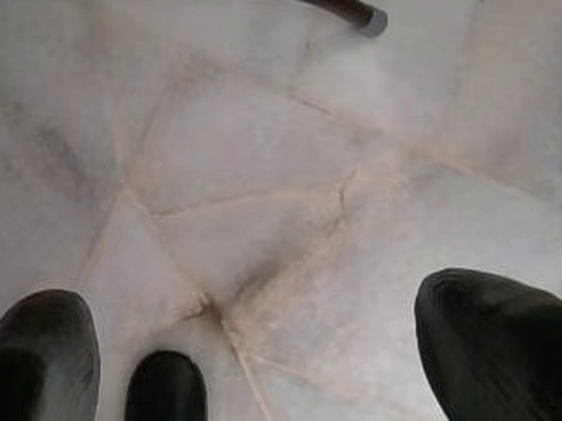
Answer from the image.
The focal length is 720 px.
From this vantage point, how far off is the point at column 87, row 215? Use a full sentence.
The z-distance from the camera to the point at column 87, row 215 is 64.3cm.
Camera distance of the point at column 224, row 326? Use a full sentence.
The point at column 224, row 326 lies at roughly 64.4cm from the camera.
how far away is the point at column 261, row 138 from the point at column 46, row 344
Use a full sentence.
The point at column 261, row 138 lies at a distance from the point at column 46, row 344 of about 60.8cm.
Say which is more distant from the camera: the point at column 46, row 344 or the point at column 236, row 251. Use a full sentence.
Out of the point at column 46, row 344 and the point at column 236, row 251, the one further from the camera is the point at column 236, row 251.
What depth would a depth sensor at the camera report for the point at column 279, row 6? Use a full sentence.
The range from the camera to the point at column 279, row 6 is 70.2cm.
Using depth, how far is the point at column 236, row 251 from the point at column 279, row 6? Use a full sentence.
The actual distance between the point at column 236, row 251 and the point at column 279, row 6 is close to 24.3cm.
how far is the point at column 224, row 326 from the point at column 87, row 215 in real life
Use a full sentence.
The segment joining the point at column 87, row 215 and the point at column 224, row 326 has a length of 16.3cm.
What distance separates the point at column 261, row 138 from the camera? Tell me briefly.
The depth of the point at column 261, row 138 is 67.8cm.
